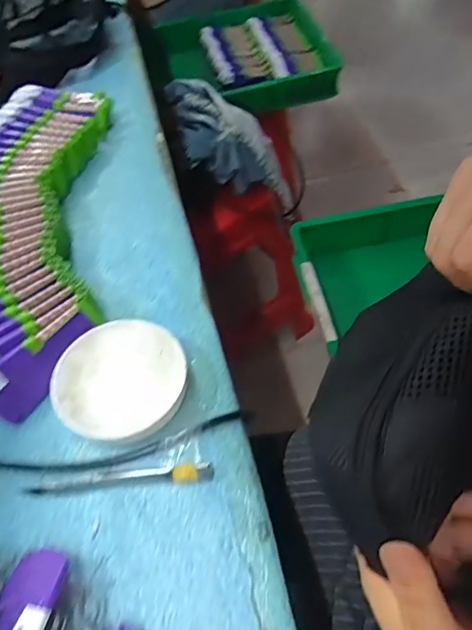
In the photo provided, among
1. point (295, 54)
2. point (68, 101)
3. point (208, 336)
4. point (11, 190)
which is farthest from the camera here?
point (295, 54)

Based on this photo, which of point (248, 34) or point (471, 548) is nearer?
point (471, 548)

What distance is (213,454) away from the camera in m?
0.378

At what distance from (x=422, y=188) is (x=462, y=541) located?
4.831 ft

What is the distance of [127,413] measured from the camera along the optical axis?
0.395 metres

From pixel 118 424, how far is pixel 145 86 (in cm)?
51.0

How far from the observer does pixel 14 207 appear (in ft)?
1.632

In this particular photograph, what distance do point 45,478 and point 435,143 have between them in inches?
61.17

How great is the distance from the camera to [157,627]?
12.59 inches

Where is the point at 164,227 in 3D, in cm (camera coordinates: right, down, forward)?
(-7.7, -9.4, 52.7)

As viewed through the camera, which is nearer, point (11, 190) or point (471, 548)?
point (471, 548)

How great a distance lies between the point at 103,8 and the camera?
787 mm

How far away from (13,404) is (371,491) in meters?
0.296

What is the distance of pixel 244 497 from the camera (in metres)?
0.362

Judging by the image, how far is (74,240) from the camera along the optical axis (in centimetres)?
51.8

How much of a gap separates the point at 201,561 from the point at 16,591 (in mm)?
122

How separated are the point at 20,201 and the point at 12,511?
0.997 ft

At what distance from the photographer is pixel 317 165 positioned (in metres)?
1.715

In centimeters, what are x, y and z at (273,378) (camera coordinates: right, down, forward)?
(9.2, 15.6, 119.5)

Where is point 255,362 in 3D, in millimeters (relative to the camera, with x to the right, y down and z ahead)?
(47, 116, 1197)

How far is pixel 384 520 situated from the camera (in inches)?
9.37

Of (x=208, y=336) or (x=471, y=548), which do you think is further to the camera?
(x=208, y=336)

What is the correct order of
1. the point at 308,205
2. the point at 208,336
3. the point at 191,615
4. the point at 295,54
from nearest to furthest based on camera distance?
the point at 191,615
the point at 208,336
the point at 295,54
the point at 308,205
